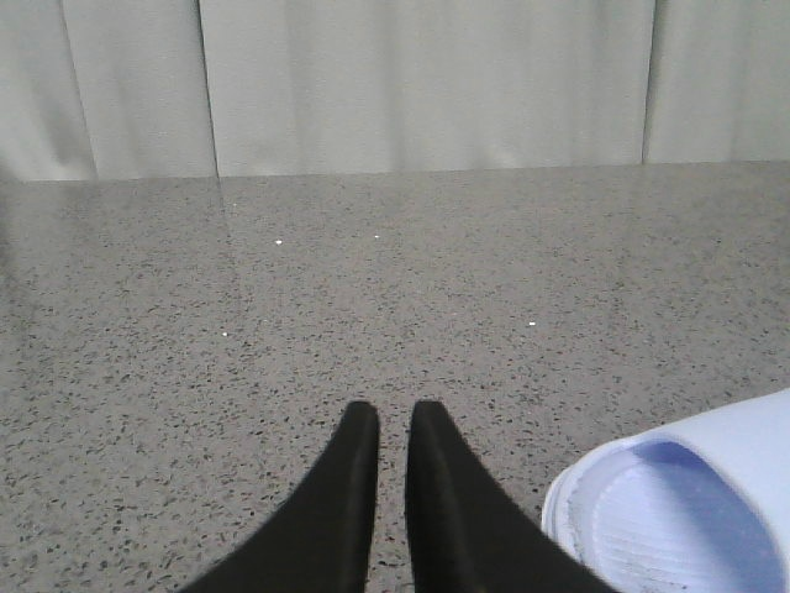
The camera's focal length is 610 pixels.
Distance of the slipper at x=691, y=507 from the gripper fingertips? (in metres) Approx. 0.123 m.
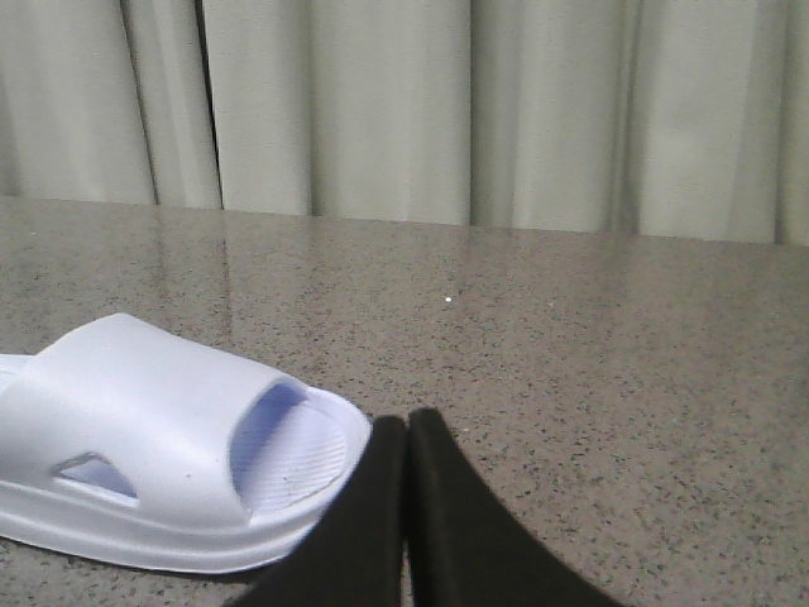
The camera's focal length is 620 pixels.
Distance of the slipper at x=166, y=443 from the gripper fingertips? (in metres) Approx. 0.124 m.
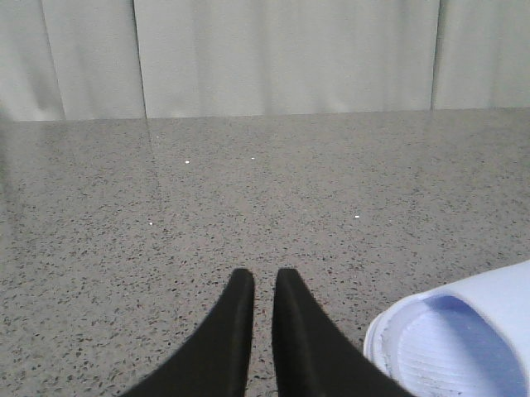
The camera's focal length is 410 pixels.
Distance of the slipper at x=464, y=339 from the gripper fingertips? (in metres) Approx. 0.123 m.
